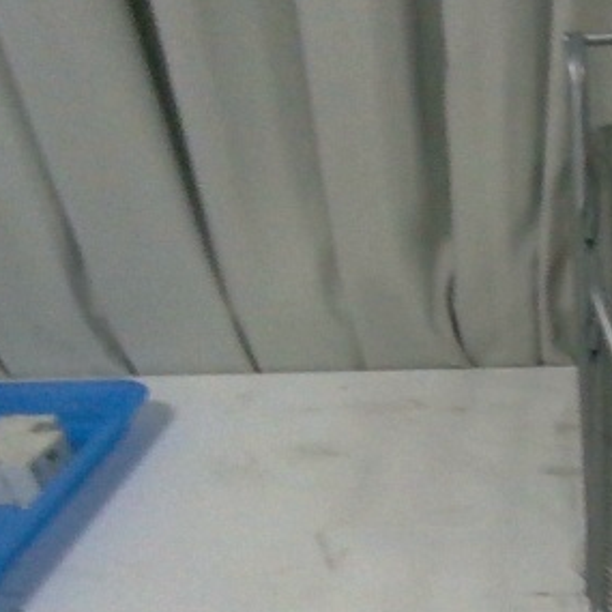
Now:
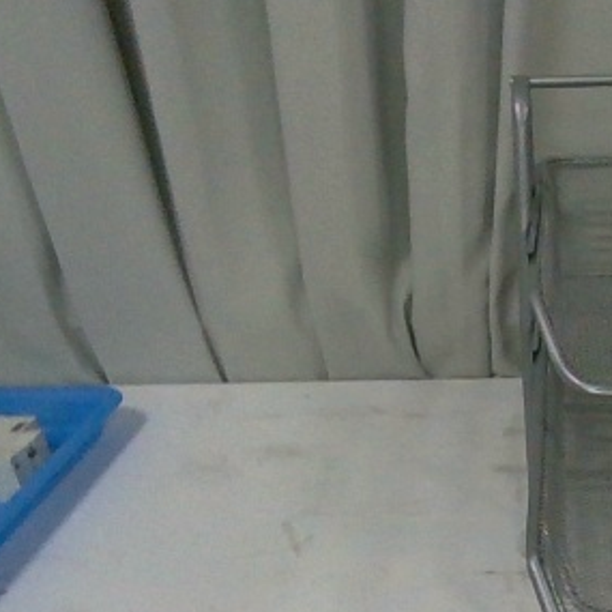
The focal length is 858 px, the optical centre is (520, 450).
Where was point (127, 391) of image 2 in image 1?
[155, 384]
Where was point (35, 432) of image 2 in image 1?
[56, 433]
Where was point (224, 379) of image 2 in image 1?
[256, 368]
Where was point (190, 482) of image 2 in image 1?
[218, 486]
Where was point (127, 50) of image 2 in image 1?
[142, 16]
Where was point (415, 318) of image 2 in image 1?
[458, 302]
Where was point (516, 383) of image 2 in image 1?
[568, 372]
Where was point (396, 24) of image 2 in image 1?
out of view
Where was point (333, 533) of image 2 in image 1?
[371, 546]
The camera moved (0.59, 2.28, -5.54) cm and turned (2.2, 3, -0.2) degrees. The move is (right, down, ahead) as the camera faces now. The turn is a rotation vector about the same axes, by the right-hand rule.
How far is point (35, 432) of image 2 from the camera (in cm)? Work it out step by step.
Match in image 1: (56, 433)
Lens distortion: small
Corrected for the turn = (56, 433) rotated by (-2.2, -3, 0.2) degrees = (-4, 464)
Parallax in x = -4 - 35 = -39 px
Pixels from centre = -4 - 520 = -524 px
Depth = (focal length * move right - pixels from centre * move ahead) / parallax = (858 * 0.59 - (-524) * (-5.54)) / (-39) = (506.22 - 2902.96) / (-39) = -2396.74 / (-39) = 61.5 cm
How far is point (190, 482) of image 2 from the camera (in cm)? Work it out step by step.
Match in image 1: (218, 486)
Lens distortion: small
Corrected for the turn = (218, 486) rotated by (-2.2, -3, 0.2) degrees = (166, 519)
Parallax in y = 519 - 482 = 37 px
Pixels from centre = 519 - 450 = 69 px
Depth = (focal length * move down - pixels from centre * move ahead) / parallax = (858 * 2.28 - 69 * (-5.54)) / 37 = (1956.24 - (-382.26)) / 37 = 2338.5 / 37 = 63.2 cm
